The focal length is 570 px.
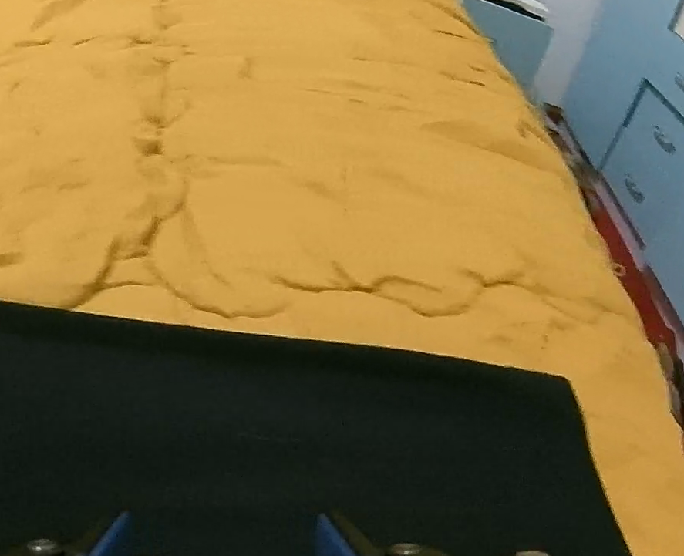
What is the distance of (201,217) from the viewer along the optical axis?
31.9 cm

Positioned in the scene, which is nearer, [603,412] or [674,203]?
[603,412]

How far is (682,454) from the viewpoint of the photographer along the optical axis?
12.21 inches

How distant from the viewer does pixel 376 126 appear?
444 mm

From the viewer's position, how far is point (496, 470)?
22.0 cm

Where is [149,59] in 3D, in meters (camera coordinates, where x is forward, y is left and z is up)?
(0.465, 0.158, 0.198)

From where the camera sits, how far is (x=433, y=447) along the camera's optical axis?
222mm

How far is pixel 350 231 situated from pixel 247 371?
0.135 metres

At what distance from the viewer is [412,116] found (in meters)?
0.472

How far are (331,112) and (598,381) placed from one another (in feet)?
0.908

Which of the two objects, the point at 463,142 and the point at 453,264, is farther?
the point at 463,142

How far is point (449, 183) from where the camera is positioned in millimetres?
405

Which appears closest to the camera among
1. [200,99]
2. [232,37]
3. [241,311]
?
[241,311]

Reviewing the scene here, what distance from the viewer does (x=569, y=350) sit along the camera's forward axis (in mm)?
314

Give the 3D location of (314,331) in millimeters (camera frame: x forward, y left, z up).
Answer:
(276, 13, -26)

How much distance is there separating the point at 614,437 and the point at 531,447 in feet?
0.267

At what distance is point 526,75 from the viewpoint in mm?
1542

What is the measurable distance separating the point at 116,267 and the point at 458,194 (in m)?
0.235

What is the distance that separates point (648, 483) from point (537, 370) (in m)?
0.090

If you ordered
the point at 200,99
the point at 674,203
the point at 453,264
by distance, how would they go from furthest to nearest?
the point at 674,203, the point at 200,99, the point at 453,264

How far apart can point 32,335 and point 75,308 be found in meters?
0.042

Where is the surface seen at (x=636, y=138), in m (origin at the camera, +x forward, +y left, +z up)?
(1.570, -0.911, 0.454)

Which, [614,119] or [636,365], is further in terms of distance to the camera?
[614,119]
